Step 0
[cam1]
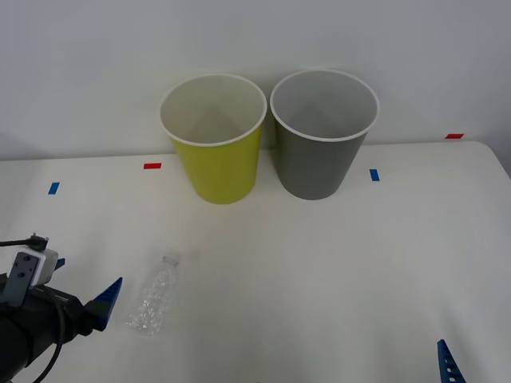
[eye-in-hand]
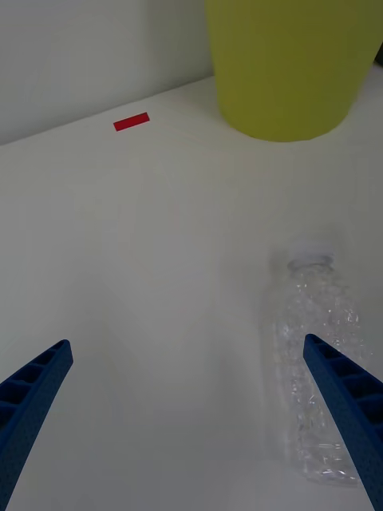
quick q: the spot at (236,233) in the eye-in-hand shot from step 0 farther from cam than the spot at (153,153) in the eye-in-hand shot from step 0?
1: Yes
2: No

2

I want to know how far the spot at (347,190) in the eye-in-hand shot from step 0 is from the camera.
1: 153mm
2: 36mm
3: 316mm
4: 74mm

3

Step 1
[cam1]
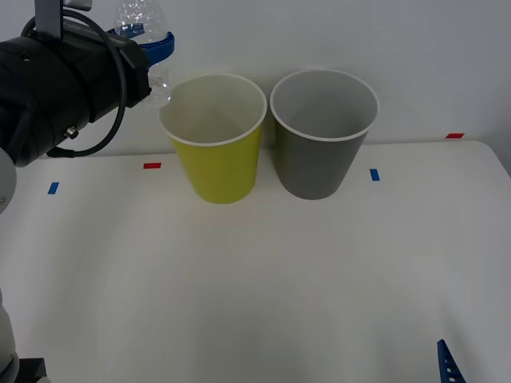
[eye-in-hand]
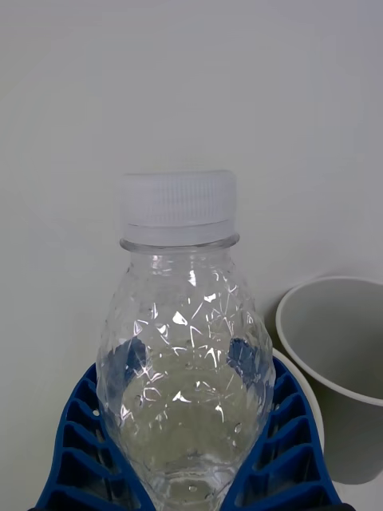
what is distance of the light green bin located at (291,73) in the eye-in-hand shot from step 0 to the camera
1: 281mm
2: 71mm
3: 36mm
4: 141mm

1

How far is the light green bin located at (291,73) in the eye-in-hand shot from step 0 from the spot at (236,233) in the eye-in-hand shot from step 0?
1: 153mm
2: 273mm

1

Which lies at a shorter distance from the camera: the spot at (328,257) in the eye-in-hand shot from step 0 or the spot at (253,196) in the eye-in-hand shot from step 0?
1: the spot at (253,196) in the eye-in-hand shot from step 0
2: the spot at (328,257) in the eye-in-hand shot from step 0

2

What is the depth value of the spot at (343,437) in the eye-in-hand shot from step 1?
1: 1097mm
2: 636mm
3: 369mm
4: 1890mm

3

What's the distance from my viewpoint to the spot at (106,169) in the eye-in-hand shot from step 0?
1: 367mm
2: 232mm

1

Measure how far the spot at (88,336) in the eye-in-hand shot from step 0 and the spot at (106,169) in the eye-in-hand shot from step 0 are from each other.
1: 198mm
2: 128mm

1

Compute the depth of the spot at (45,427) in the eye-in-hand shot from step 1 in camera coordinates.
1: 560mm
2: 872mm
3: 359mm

3

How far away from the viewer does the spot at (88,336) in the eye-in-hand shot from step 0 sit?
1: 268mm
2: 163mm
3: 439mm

1

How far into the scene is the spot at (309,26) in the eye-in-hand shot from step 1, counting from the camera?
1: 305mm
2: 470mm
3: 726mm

1

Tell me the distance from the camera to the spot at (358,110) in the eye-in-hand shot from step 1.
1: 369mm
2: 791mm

1

